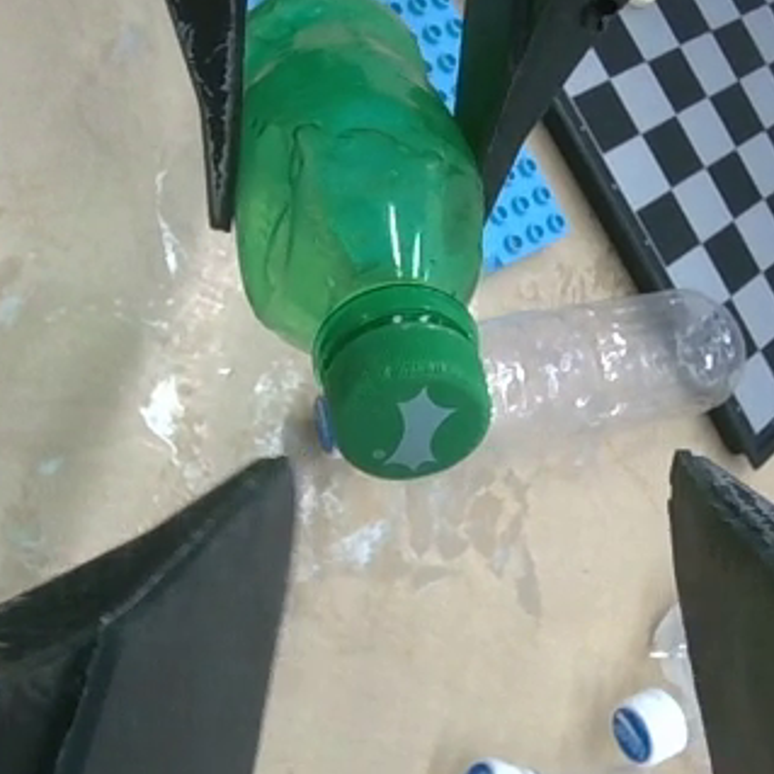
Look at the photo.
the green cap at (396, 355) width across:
0.028 m
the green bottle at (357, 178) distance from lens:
0.194 m
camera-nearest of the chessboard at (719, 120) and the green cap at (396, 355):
The green cap
